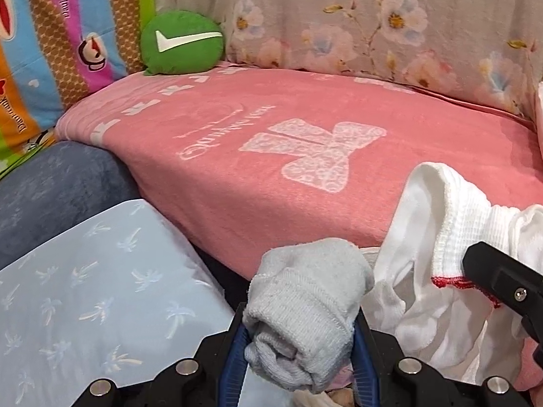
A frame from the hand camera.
**Question:** Give the 3D distance separating the pink blanket at pixel (257,160) and the grey-white sock at pixel (306,293). Use metres. A rough figure will do.
**Answer:** They're about 0.42 m apart.

**Question:** narrower than 0.016 m, the grey-white sock at pixel (306,293)?
**Answer:** no

**Question:** Please report the distance between the lens and the green plush at pixel (164,33). Use metres. A rough figure will do.
**Answer:** Its depth is about 0.90 m.

